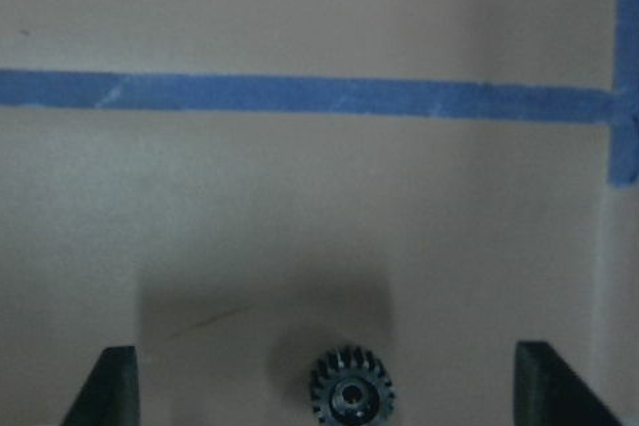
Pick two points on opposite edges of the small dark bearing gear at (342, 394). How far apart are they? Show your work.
Real span ≈ 2.2 cm
Opposite edges: (311, 403), (390, 383)
Apparent span = sqrt((390 - 311)^2 + (403 - 383)^2) = 81 px
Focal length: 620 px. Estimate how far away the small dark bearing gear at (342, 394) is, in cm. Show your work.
Depth = focal length * real span / apparent span = 620 * 2.2 / 81 = 16.8 cm
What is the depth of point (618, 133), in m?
0.17
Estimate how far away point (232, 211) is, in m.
0.17
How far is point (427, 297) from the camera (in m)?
0.17
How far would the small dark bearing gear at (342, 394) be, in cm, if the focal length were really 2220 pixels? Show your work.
Depth = focal length * real span / apparent span = 2220 * 2.2 / 81 = 60.3 cm
